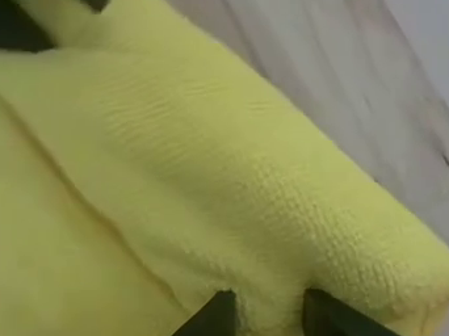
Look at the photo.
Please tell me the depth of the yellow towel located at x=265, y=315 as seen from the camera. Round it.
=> 0.11 meters
